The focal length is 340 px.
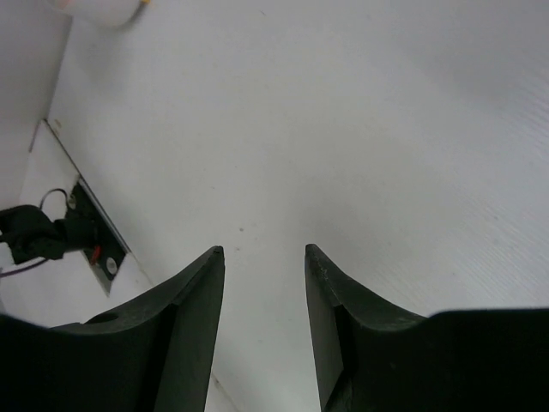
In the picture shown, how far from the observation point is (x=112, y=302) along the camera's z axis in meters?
0.632

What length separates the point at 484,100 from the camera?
267 millimetres

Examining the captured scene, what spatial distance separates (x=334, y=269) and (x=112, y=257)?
59.0 cm

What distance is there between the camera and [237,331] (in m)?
0.452

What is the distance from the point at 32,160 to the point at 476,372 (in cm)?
94.0

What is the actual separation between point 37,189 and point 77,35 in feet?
1.197

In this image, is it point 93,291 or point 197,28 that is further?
point 93,291

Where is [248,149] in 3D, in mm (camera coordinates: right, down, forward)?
(-33, -71, 408)

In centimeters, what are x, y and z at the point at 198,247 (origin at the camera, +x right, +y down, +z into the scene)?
(-10.9, 5.5, 47.8)

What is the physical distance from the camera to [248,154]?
409 mm

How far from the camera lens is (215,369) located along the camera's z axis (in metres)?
0.486

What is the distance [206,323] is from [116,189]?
54.7 cm

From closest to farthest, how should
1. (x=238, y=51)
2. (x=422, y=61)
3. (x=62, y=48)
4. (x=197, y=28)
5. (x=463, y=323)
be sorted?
(x=463, y=323) → (x=422, y=61) → (x=238, y=51) → (x=197, y=28) → (x=62, y=48)

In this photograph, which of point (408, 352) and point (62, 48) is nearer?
point (408, 352)

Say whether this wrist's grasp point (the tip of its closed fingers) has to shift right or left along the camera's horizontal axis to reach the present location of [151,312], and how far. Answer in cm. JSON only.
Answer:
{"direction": "left", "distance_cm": 2.4}

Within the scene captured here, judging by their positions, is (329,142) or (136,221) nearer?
(329,142)

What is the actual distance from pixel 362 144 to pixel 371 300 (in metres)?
0.263

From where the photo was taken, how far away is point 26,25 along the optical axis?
1.923 feet

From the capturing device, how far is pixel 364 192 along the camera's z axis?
0.331 meters

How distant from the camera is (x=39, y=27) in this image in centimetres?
60.0

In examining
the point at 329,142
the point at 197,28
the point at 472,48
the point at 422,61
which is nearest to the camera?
the point at 472,48

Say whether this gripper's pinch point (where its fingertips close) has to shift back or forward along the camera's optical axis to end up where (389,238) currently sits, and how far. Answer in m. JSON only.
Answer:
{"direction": "forward", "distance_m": 0.172}

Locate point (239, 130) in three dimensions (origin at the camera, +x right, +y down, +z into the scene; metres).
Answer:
(-0.044, -0.096, 0.413)

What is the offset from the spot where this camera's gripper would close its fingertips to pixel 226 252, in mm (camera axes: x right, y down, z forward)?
(-61, 39, 300)

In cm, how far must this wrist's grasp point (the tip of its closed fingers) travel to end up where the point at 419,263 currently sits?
21.2

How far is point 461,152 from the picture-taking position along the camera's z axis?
28.0 centimetres

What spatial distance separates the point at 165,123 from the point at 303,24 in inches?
9.61
